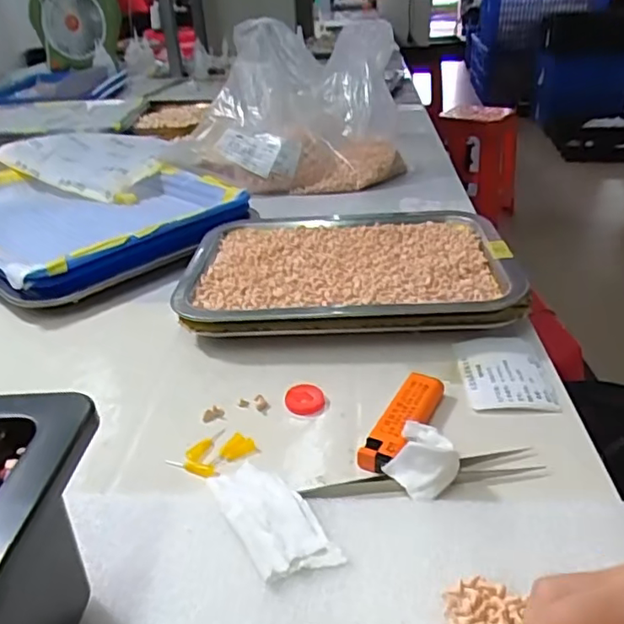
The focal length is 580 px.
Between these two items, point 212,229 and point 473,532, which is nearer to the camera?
point 473,532

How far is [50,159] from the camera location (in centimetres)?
72.9

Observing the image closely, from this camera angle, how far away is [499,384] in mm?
371

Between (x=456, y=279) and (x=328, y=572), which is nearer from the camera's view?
(x=328, y=572)

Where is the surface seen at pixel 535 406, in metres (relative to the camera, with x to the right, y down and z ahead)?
(0.136, 0.058, 0.354)

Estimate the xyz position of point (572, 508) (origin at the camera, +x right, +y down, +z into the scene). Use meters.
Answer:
(0.129, 0.098, 0.288)

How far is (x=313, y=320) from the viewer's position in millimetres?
411

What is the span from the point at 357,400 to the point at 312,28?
2.06 m

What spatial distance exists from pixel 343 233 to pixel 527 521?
12.43 inches

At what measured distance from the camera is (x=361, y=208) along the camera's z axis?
2.370 feet

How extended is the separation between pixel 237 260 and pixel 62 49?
1.41 metres

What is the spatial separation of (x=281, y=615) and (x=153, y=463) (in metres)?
0.13

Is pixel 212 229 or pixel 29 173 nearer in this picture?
pixel 212 229

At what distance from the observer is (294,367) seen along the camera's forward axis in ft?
1.34

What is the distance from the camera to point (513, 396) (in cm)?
36.1

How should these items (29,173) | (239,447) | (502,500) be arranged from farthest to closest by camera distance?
(29,173), (239,447), (502,500)

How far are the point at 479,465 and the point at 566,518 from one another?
0.05 m

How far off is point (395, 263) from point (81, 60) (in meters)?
1.40

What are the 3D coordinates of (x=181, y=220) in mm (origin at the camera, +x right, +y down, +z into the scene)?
(-125, -88, 559)

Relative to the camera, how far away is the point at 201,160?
70.3 centimetres

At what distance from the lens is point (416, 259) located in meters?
0.47

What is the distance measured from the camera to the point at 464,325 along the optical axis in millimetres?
407

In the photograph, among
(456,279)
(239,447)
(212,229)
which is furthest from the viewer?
(212,229)
